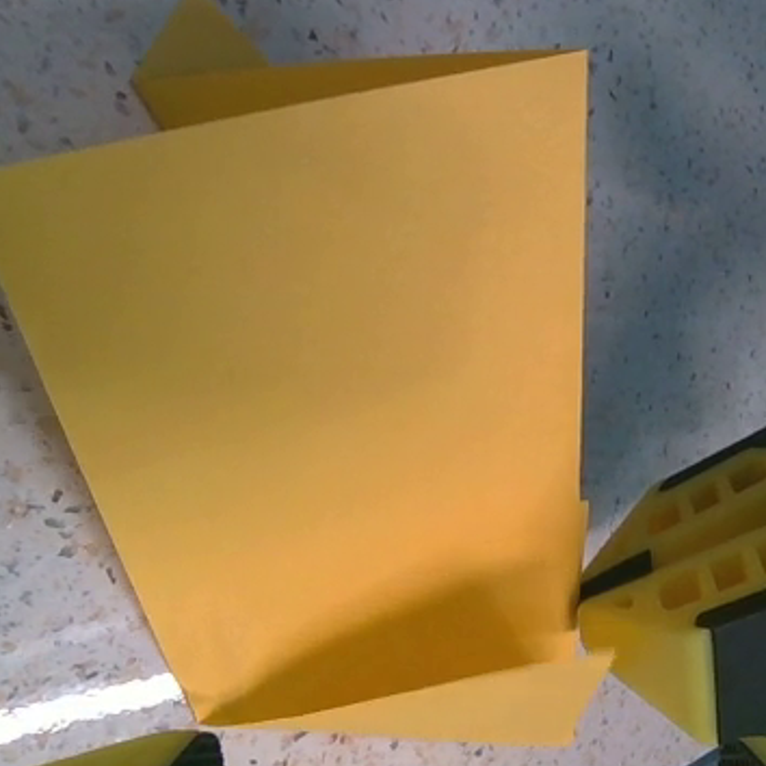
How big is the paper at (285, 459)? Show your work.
True span ≈ 12.3 cm
Edge pixels: (271, 67), (295, 726)
Apparent span = √((295 - 271)² + (726 - 67)²) = 659 px
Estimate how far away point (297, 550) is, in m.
0.156
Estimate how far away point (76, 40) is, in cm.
13.2
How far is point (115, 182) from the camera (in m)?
0.114
